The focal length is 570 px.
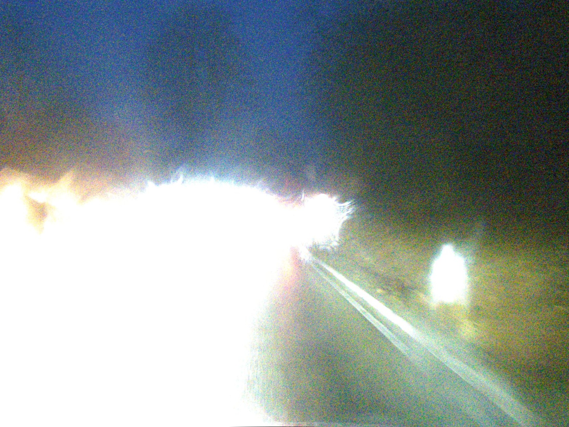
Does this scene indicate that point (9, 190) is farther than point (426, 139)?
Yes

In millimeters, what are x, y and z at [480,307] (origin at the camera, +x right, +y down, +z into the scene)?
(2909, 1337, 8590)

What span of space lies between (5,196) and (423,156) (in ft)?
88.0

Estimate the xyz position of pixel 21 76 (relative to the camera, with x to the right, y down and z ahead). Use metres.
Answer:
(-16.02, -7.94, 34.65)

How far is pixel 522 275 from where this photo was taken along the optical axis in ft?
30.5

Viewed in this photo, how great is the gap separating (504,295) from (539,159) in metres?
5.99

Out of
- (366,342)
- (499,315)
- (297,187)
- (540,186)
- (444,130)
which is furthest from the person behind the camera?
(297,187)

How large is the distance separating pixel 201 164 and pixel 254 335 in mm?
63480

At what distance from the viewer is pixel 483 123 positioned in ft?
54.5

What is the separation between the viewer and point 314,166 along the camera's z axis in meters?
33.2

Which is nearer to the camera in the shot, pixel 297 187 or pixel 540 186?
pixel 540 186

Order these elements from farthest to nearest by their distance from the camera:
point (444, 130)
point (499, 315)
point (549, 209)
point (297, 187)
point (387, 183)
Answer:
1. point (297, 187)
2. point (387, 183)
3. point (444, 130)
4. point (549, 209)
5. point (499, 315)

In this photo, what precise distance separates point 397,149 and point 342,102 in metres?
3.35

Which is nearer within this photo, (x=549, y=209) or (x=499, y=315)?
(x=499, y=315)

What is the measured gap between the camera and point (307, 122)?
32.9 m

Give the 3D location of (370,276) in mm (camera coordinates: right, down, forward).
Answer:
(2065, 1436, 13801)

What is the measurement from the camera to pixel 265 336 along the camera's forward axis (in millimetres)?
7455

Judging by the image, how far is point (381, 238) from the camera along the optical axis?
2072cm

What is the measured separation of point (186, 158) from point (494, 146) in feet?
181

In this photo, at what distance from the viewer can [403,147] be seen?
99.2 feet

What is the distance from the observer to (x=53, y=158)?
35165mm

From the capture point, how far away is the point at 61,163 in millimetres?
38239

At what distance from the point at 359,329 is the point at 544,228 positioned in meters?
5.74
